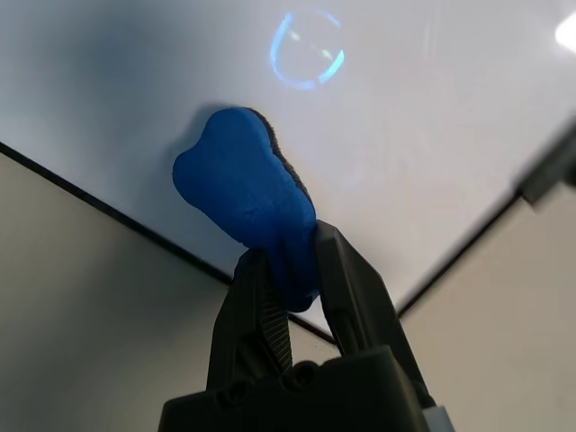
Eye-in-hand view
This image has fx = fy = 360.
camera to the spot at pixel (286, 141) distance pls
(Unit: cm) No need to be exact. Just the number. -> 14
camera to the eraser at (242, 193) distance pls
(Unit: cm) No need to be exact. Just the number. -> 12
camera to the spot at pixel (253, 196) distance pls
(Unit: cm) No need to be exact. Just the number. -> 12
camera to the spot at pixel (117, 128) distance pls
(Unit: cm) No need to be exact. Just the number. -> 14
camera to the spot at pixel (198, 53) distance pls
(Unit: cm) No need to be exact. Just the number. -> 13
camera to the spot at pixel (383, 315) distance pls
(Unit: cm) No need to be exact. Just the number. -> 9
